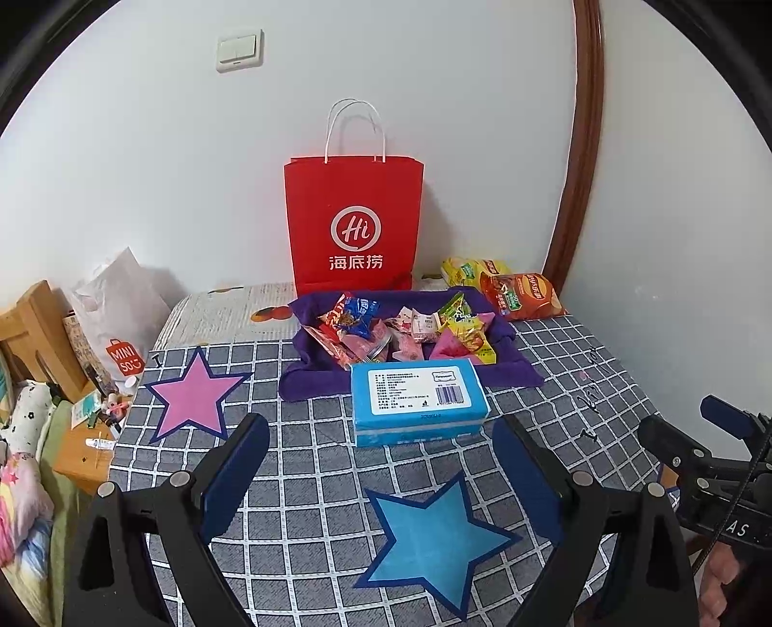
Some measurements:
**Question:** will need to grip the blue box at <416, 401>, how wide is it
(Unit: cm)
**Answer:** Approx. 9.8 centimetres

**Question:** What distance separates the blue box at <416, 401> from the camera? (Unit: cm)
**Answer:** Approx. 32.5 centimetres

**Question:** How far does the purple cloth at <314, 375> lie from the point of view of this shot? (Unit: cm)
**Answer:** Approx. 37.8 centimetres

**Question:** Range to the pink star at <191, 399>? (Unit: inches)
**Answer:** Approx. 14.4 inches

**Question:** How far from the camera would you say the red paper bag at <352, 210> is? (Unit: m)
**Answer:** Approx. 0.453 metres

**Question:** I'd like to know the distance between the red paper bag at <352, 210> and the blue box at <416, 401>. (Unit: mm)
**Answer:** Approx. 319 millimetres

